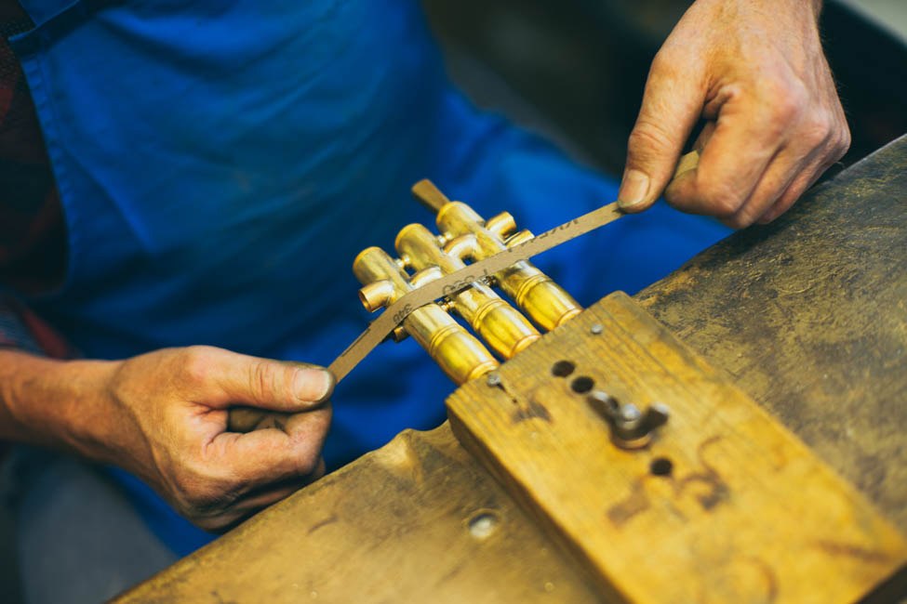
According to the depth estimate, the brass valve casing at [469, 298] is 0.431 m from the camera.
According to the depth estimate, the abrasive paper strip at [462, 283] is 0.432 m from the camera.
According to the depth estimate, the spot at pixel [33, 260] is 0.595 m from the camera.
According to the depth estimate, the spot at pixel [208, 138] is 0.570 m from the camera.
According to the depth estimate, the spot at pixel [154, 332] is 0.615 m from the camera.
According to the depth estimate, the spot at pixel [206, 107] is 0.563 m from the camera.
